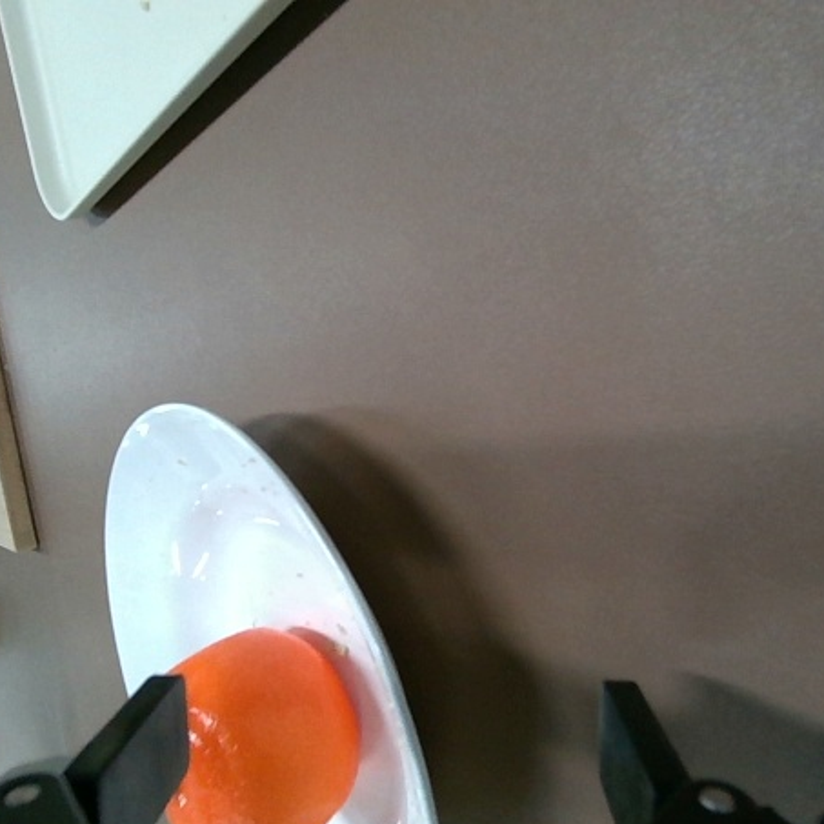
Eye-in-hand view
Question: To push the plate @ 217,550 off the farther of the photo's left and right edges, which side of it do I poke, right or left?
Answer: left

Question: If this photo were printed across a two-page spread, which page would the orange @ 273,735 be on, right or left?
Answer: left

